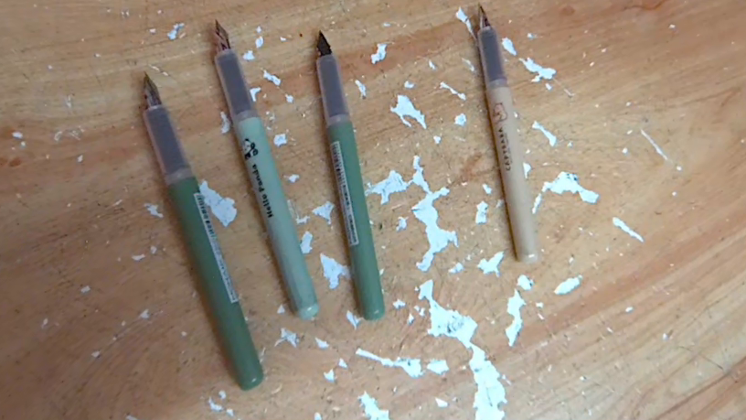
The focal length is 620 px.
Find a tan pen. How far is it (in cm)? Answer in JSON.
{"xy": [507, 152], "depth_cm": 29.4}
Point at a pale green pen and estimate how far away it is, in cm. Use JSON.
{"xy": [270, 188], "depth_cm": 25.4}
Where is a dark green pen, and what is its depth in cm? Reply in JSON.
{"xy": [206, 248], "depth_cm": 23.9}
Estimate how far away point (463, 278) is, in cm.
27.9
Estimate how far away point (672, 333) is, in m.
0.305
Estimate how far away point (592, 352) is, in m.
0.289
